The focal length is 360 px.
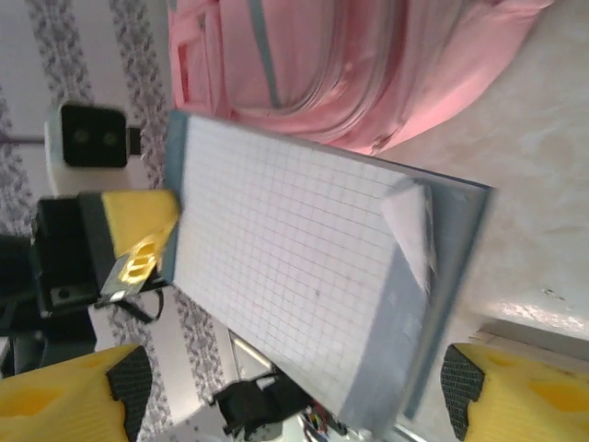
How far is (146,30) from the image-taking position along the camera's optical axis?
72.7 cm

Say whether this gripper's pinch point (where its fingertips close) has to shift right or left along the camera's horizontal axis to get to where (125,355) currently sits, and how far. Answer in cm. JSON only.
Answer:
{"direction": "left", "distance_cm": 3.9}

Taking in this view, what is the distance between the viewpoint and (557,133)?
0.227 metres

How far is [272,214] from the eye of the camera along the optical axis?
0.143 metres

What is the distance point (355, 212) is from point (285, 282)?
43 millimetres

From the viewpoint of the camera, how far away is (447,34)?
0.651 ft

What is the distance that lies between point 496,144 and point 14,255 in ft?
1.150

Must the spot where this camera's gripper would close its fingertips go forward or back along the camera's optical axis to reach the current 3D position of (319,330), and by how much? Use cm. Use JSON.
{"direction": "forward", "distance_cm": 4.3}

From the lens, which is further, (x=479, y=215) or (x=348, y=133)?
(x=348, y=133)

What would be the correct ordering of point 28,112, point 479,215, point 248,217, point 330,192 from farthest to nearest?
point 28,112 > point 248,217 > point 330,192 > point 479,215

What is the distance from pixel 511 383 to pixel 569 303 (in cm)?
22.8

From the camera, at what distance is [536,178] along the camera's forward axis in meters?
0.242

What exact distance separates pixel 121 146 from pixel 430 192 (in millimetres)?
220

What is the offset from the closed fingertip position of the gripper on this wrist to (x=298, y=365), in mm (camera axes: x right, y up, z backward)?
(1, -21, -52)

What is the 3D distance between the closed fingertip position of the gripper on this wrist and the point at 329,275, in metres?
0.042

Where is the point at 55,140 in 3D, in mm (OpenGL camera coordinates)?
(-148, 52, -221)

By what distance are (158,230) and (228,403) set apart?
0.422m

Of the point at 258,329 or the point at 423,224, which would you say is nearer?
the point at 423,224

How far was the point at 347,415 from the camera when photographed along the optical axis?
132mm

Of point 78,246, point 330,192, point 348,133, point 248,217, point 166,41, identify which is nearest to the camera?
point 330,192

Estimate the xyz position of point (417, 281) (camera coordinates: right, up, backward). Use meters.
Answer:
(0.036, -0.017, -0.107)

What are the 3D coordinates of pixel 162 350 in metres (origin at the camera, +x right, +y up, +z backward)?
(-0.284, -0.269, -0.774)

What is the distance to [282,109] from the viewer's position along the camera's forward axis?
0.268 metres

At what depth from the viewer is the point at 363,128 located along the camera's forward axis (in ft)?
0.826

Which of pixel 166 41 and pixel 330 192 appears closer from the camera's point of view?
pixel 330 192

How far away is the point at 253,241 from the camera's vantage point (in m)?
0.152

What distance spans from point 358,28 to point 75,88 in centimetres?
64.8
